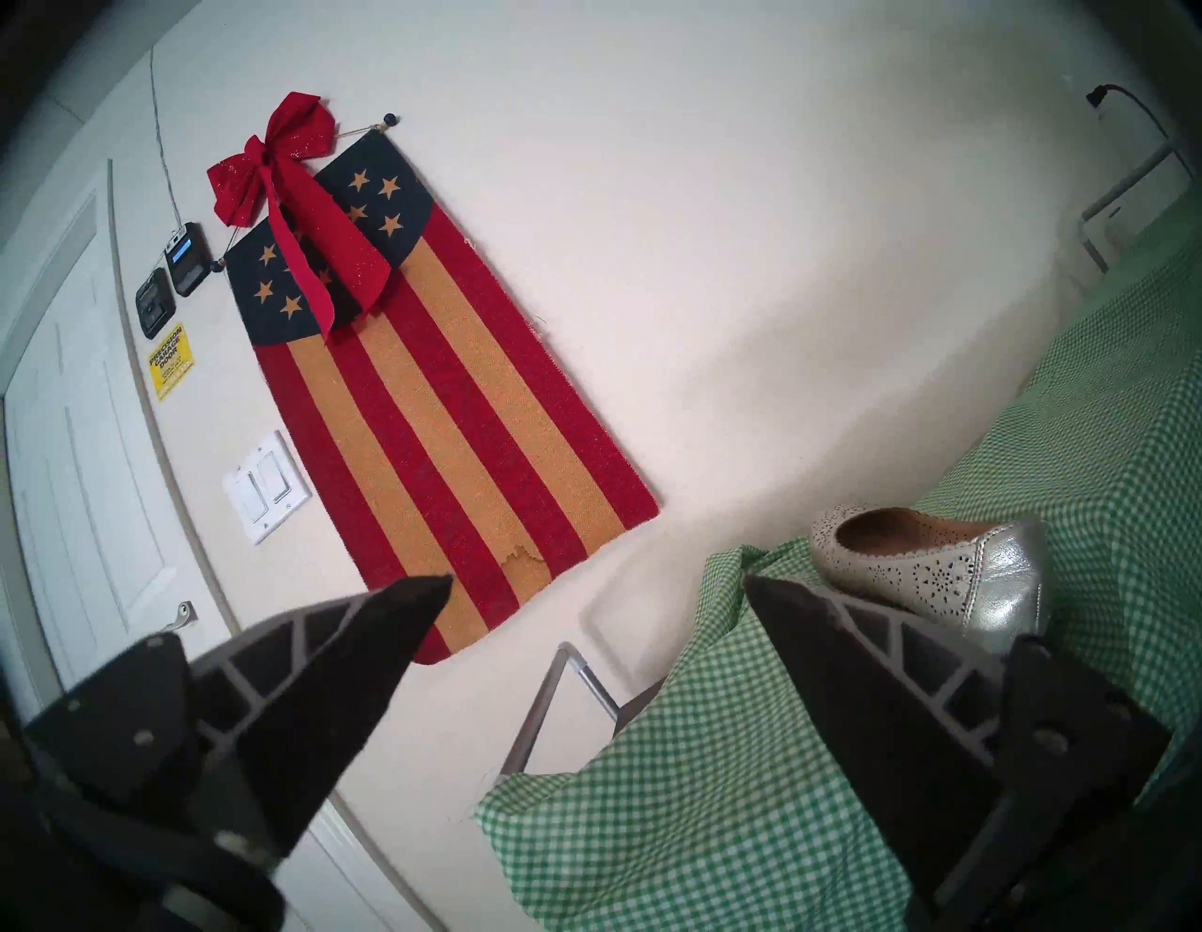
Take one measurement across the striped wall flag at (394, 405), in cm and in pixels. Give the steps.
True size ≈ 33.5 cm
Edge pixels: (306, 468), (522, 316)
Apparent size = √((522 - 306)² + (468 - 316)²) = 264 px
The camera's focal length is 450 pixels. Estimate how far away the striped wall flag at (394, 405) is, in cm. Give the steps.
Depth = focal length × true size / apparent size = 450 × 33.5 / 264 = 57.1 cm
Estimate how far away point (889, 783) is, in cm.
6.3
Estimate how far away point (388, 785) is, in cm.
51.3
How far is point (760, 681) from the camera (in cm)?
24.7
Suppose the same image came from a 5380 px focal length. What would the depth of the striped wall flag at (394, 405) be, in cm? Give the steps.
Depth = focal length × true size / apparent size = 5380 × 33.5 / 264 = 682.7 cm
